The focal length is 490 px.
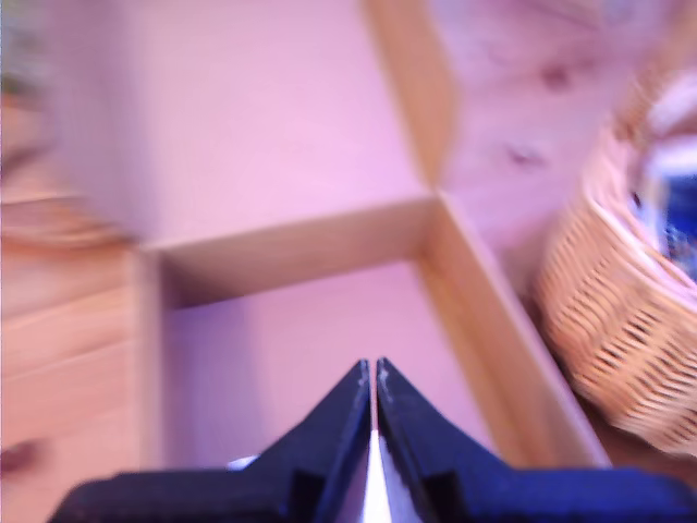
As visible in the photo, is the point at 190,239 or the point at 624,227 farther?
the point at 190,239

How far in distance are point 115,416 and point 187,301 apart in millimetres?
81

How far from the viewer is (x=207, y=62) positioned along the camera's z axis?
0.32 m

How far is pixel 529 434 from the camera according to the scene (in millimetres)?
267

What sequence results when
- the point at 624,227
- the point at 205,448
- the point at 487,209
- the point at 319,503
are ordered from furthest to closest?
the point at 487,209, the point at 205,448, the point at 624,227, the point at 319,503

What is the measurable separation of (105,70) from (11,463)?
0.24 meters

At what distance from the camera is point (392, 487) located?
104 mm

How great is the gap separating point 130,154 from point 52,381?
0.483 feet

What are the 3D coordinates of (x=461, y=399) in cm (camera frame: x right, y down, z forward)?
(6.3, 7.9, 29.5)

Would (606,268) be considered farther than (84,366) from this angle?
No

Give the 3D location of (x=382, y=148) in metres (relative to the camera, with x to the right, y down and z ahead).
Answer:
(0.017, -0.078, 0.322)

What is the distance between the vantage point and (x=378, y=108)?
331 millimetres

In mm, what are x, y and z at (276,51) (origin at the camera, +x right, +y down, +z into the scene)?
(-54, -145, 332)

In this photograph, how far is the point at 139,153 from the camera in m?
0.30

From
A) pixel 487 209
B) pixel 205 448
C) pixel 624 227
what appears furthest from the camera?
pixel 487 209

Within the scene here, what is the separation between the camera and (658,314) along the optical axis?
200 millimetres

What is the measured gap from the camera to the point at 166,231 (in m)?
0.29

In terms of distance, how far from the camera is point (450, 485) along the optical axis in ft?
0.20

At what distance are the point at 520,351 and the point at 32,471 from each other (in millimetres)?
273

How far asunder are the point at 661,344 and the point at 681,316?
0.054 ft

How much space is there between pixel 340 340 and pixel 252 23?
8.65 inches

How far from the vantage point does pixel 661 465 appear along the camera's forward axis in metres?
0.27
